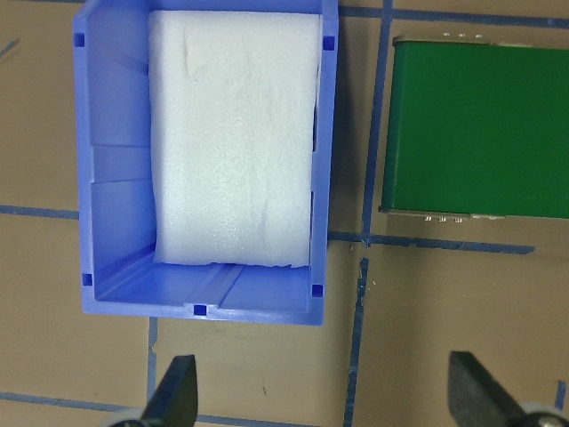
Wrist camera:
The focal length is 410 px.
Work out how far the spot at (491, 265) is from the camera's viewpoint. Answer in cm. It's roughly 45.6 cm from the lens.
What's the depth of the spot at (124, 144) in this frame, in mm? Approximately 380 mm.
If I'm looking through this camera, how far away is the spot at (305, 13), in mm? 406 mm from the camera.
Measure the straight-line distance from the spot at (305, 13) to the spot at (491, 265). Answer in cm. Estimated: 33.2 cm.
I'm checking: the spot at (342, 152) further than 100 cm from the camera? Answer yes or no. no
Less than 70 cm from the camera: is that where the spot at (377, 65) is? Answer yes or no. yes
